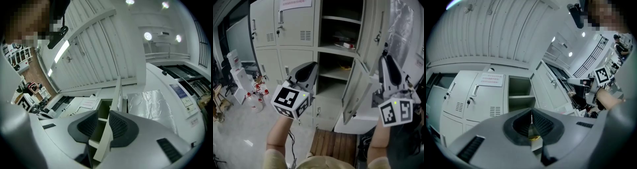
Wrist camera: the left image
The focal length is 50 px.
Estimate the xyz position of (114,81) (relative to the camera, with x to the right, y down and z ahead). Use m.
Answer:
(0.335, -0.145, 1.594)

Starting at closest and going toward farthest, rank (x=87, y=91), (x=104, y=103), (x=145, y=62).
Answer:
(x=104, y=103)
(x=145, y=62)
(x=87, y=91)

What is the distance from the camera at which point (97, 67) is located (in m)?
1.565

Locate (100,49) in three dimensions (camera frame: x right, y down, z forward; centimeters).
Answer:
(-10.7, -101.8, 121.3)

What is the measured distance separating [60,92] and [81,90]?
328.1 cm

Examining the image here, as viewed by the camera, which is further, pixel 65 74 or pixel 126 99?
pixel 65 74

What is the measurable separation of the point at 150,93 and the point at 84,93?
88.53 inches

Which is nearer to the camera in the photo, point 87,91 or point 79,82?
point 87,91

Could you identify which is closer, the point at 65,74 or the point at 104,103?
the point at 104,103

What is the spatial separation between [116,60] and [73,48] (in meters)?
1.598

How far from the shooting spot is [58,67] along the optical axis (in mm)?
2193

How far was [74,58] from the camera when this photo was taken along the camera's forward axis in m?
1.601

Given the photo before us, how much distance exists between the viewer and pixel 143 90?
0.989 meters

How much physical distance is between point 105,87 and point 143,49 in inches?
57.78

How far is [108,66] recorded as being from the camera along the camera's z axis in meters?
1.441

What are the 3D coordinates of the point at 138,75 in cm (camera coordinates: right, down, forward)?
(83.4, -25.5, 107.5)

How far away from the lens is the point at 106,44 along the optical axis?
1095 mm

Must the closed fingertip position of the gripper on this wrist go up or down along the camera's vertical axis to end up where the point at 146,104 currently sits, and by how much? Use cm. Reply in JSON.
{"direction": "down", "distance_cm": 12.7}

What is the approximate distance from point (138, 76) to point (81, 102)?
1.341 meters

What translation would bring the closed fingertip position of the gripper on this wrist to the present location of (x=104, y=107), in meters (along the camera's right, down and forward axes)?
(0.013, 0.236, 0.533)

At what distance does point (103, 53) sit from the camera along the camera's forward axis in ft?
4.133

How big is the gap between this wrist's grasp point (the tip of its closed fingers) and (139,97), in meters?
0.561

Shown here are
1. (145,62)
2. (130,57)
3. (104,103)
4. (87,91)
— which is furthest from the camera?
(87,91)

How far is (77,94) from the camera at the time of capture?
2459 mm

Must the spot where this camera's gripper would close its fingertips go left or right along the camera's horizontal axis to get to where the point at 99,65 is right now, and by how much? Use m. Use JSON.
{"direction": "left", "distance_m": 0.135}

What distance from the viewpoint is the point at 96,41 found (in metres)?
1.101

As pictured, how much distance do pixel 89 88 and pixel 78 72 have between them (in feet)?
2.692
